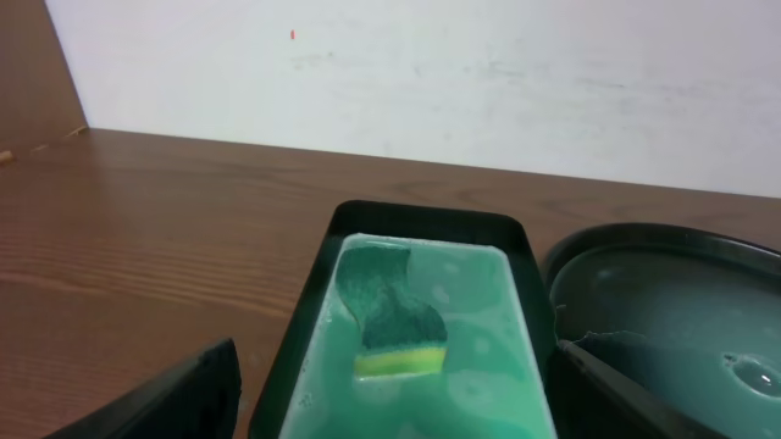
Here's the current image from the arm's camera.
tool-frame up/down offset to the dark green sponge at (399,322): Down by 5 in.
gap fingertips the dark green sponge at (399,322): 8 in.
